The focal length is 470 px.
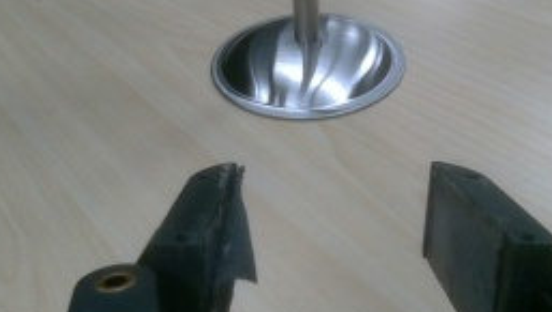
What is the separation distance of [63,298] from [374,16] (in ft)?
1.062

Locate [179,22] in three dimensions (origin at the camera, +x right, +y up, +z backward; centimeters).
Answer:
(-8.6, 11.8, -42.1)

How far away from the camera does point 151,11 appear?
0.440 meters

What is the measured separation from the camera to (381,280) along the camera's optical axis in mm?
225

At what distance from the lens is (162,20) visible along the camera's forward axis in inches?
16.74

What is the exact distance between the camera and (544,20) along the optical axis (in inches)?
15.22

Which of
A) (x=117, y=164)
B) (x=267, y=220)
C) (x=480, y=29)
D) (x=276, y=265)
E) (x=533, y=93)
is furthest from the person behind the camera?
(x=480, y=29)

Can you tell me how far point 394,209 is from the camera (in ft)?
0.839

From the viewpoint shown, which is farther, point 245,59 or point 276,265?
point 245,59

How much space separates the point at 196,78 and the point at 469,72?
0.204 metres

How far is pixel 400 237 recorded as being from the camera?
0.795ft

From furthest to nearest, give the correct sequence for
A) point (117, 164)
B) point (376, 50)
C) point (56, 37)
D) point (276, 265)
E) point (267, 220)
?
point (56, 37) → point (376, 50) → point (117, 164) → point (267, 220) → point (276, 265)

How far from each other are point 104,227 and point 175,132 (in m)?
0.082

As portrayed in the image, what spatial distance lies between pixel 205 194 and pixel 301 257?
0.525 feet

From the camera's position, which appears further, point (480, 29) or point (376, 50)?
point (480, 29)

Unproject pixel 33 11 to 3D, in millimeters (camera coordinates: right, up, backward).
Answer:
(-231, 137, -454)

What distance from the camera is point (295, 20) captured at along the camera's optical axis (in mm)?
344

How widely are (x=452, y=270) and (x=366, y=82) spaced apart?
257mm

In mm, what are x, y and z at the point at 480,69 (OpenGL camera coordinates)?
(152, 64, -342)

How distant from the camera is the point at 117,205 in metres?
0.272

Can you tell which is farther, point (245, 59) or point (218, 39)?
point (218, 39)

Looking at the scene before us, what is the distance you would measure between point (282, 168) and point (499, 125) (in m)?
0.144

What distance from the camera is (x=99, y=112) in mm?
335
